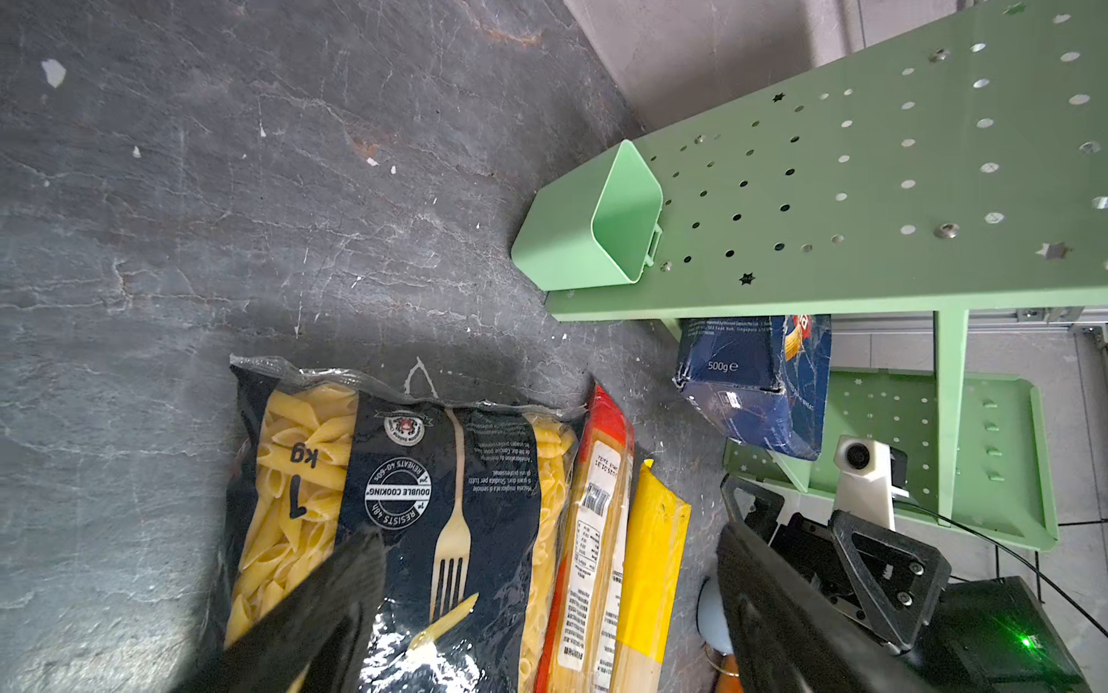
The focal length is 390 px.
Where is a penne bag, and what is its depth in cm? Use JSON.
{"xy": [352, 455], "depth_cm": 18.4}
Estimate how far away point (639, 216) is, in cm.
32.5
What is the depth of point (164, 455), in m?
0.185
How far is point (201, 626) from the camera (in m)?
0.192
